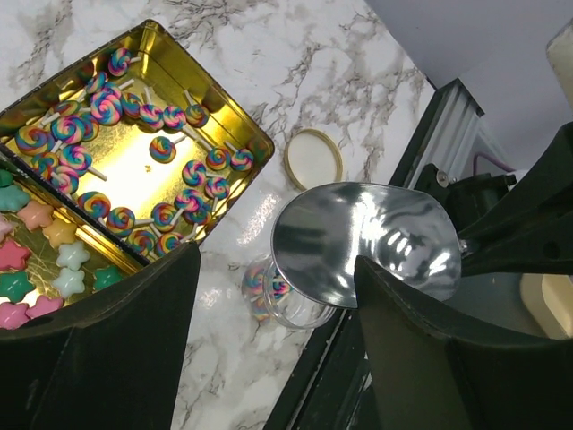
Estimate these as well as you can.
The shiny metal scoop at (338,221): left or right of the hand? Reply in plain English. In the photo, the shiny metal scoop at (338,221) is found to the right of the gripper.
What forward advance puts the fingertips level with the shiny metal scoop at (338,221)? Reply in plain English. The approach-axis offset between the TCP and the shiny metal scoop at (338,221) is 2.9 centimeters.
